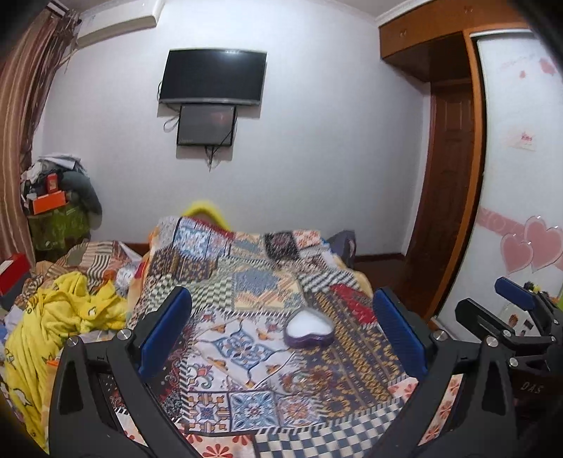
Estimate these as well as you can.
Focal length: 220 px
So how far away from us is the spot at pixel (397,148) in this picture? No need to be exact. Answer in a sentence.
The depth is 1.8 metres.
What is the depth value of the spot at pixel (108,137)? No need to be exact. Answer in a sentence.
The depth is 1.1 metres.
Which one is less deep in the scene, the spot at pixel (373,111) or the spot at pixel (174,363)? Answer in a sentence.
That would be the spot at pixel (174,363).
